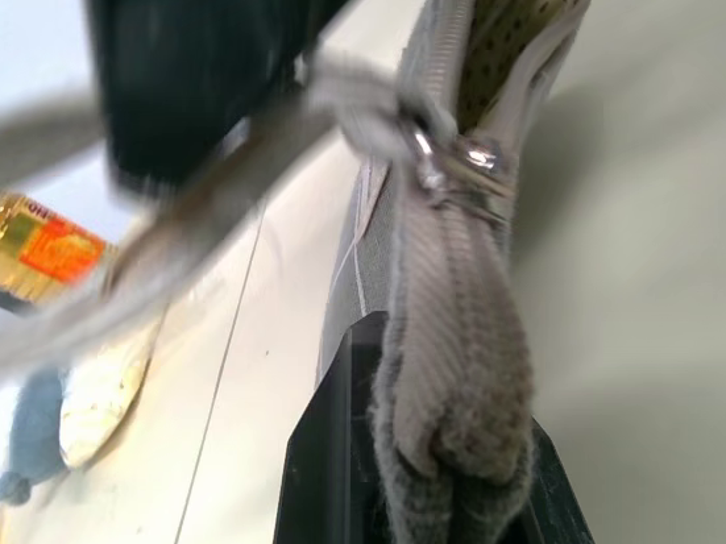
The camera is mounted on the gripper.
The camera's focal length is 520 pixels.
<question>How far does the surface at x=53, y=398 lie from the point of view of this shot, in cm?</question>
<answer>35.4 centimetres</answer>
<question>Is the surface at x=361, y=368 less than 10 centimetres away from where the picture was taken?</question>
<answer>yes</answer>
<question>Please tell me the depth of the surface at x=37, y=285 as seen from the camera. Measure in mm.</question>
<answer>511 millimetres</answer>
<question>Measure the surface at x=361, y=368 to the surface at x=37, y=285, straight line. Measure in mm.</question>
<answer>552 millimetres</answer>
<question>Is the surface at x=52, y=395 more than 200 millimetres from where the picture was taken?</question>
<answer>yes</answer>
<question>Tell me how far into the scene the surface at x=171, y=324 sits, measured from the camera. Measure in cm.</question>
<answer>37.9 centimetres</answer>
